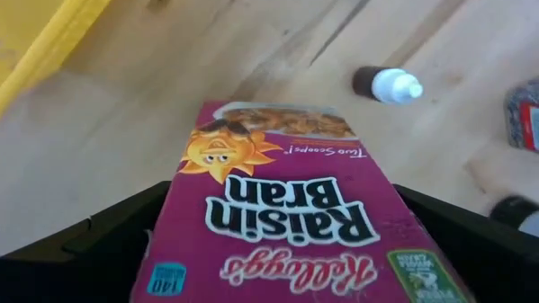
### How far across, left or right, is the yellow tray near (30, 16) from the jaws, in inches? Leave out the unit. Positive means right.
-5

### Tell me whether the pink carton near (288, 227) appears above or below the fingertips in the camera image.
below

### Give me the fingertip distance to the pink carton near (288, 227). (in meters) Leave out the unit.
0.03

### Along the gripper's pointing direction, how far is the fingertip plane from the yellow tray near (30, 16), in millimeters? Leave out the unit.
59

